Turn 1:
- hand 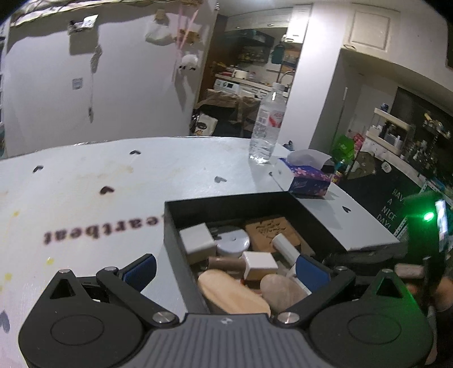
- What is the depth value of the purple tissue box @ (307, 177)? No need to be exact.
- Approximately 44 cm
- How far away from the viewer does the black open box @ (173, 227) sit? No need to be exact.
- Approximately 21 cm
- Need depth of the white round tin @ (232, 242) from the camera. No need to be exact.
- Approximately 28 cm
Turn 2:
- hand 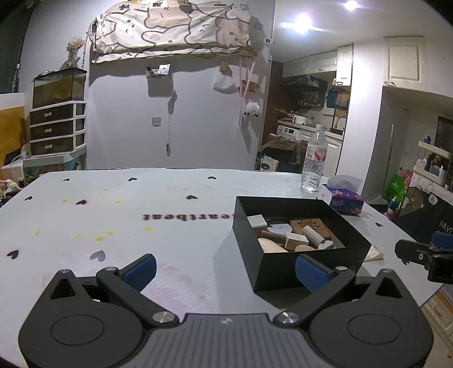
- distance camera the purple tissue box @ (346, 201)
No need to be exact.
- Approximately 51 cm
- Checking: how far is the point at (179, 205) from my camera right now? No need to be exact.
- Approximately 48 cm
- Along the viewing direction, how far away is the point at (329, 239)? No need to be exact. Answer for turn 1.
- Approximately 26 cm
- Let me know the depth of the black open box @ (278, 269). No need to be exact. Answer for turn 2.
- Approximately 26 cm
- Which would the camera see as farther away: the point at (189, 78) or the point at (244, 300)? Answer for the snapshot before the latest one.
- The point at (189, 78)
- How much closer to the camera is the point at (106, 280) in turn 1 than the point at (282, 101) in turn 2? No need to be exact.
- 307 cm
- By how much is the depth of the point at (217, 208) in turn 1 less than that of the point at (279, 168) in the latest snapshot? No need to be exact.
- 104 cm
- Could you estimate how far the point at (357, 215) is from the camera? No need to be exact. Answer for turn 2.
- Approximately 53 cm
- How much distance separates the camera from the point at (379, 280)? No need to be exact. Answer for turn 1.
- Approximately 7 cm
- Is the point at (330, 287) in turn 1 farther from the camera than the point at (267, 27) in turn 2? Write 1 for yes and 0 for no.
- 0
